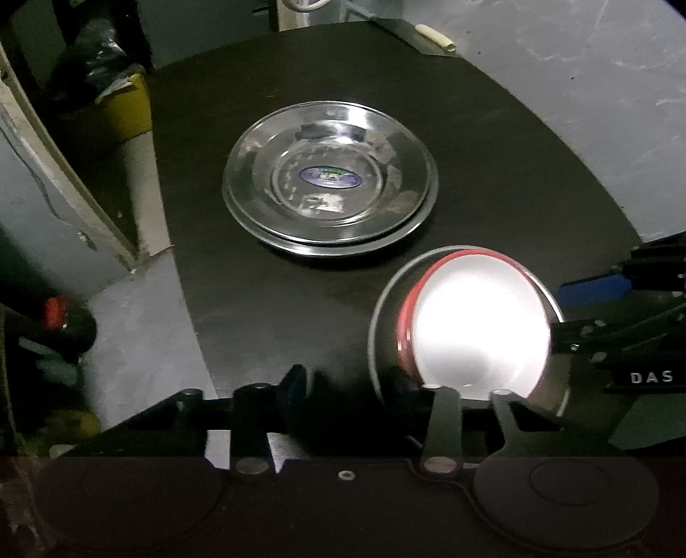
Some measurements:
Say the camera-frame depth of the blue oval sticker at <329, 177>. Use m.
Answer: 0.256
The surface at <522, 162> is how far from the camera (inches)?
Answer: 11.8
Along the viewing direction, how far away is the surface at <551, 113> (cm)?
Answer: 33.1
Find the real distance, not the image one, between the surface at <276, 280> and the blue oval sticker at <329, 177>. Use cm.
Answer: 9.9
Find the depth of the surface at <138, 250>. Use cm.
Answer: 104.7
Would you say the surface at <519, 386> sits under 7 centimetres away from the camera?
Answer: No
